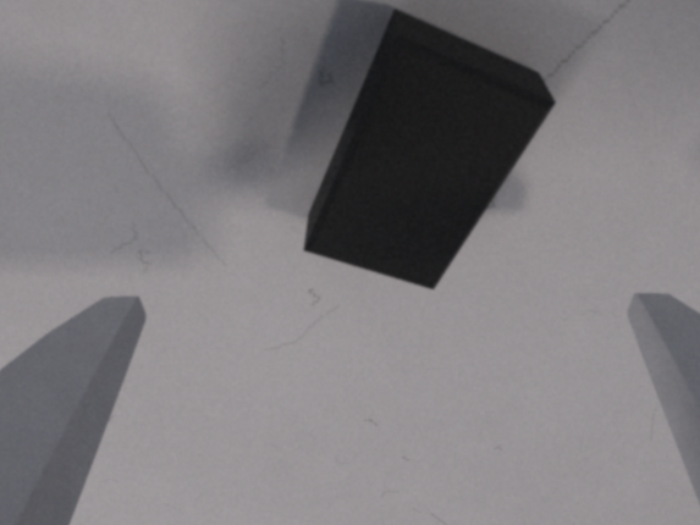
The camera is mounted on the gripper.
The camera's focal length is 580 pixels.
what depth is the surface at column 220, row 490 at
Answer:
0.211 metres
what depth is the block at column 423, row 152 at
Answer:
0.102 metres
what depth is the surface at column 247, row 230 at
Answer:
0.134 metres
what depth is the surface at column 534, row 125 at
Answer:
0.098 metres
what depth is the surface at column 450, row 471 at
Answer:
0.202 metres
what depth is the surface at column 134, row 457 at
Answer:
0.198 metres
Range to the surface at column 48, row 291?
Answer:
0.148 metres
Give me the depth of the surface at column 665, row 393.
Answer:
0.092 metres
